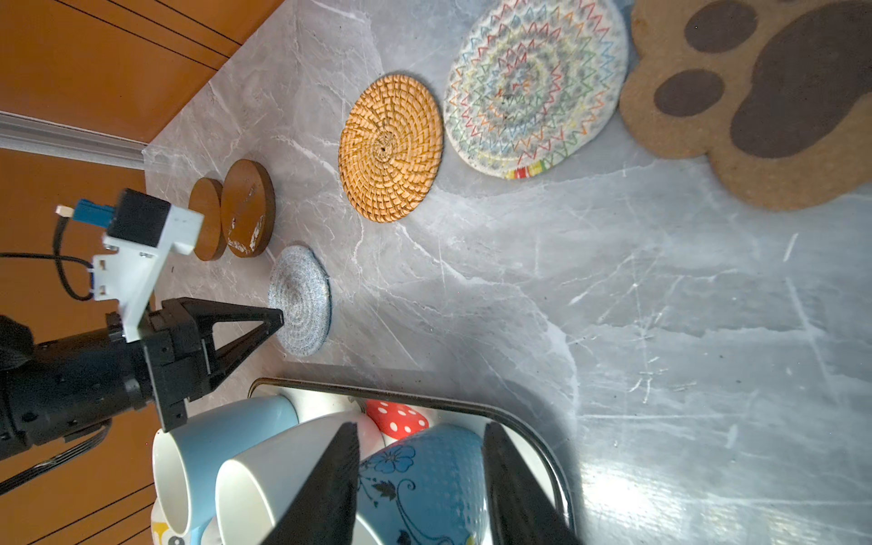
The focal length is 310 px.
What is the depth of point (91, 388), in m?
0.188
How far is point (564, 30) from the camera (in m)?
0.169
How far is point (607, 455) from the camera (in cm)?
17.1
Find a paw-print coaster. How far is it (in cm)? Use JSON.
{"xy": [749, 86], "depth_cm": 13.1}
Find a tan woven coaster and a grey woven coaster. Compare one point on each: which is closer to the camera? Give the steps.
Tan woven coaster: at (392, 133), depth ≈ 24.2 cm
Grey woven coaster: at (298, 279), depth ≈ 31.9 cm
Depths: 24.2 < 31.9
Answer: tan woven coaster
